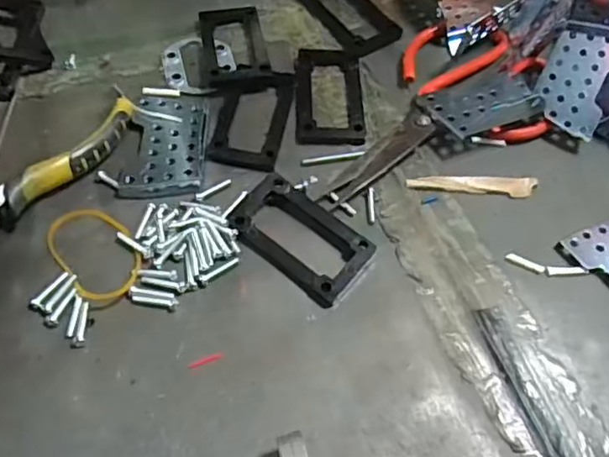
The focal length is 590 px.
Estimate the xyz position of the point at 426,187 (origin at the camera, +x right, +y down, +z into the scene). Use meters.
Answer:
(0.073, -0.024, 0.349)

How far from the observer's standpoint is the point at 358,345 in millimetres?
296

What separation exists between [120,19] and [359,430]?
31.8 cm

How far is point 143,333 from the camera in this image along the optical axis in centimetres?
29.3

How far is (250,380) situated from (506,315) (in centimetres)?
13.7

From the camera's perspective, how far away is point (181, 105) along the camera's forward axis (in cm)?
36.8

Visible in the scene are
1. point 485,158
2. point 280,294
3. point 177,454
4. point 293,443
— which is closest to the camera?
point 293,443

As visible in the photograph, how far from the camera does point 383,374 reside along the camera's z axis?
0.288 metres

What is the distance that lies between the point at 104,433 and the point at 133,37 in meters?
0.264

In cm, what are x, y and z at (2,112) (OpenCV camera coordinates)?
(-18.2, -7.0, 36.1)

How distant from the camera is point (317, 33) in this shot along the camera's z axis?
414 mm

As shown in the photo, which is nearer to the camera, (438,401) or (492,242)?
(438,401)

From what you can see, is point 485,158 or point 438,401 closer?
point 438,401

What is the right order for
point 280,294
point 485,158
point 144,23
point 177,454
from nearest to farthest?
point 177,454
point 280,294
point 485,158
point 144,23

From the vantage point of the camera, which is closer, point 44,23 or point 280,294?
point 280,294

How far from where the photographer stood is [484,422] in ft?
0.908

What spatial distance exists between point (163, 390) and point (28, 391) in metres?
0.060

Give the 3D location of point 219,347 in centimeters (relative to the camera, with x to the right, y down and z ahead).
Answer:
(-4.2, 5.8, 29.0)

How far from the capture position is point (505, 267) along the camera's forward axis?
32.4 centimetres

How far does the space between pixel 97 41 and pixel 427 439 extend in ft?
1.063

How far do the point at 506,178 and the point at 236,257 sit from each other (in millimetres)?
170

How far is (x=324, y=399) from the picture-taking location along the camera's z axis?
27.9cm

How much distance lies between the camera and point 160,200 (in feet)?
1.086
